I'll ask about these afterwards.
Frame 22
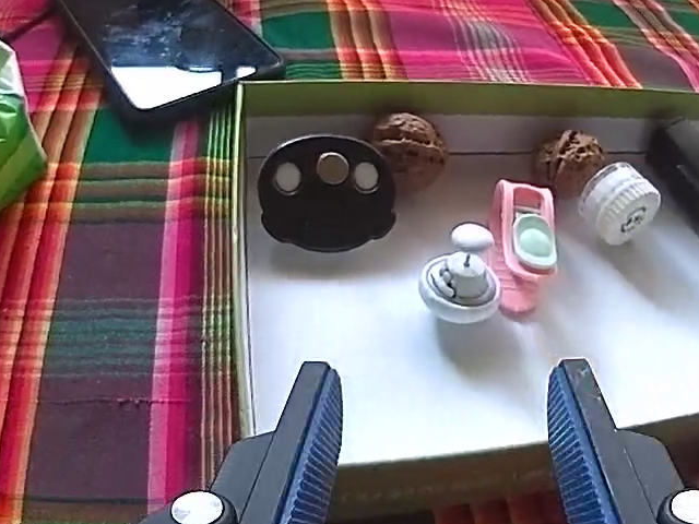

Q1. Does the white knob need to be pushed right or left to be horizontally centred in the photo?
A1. left

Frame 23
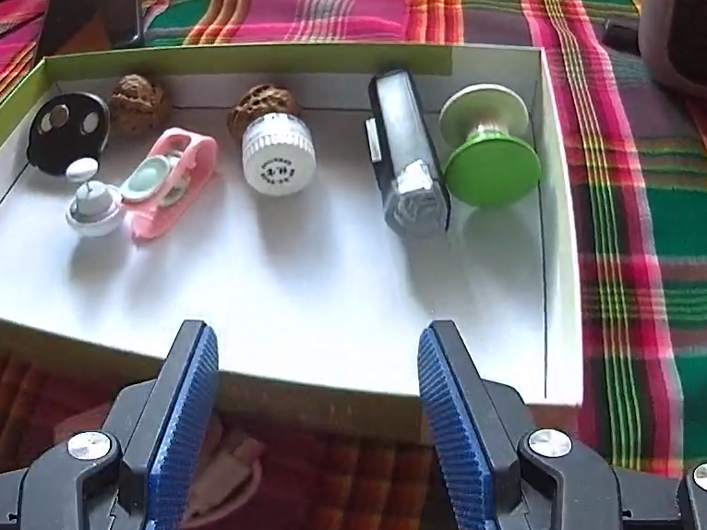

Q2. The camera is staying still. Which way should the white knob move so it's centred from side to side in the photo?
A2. right

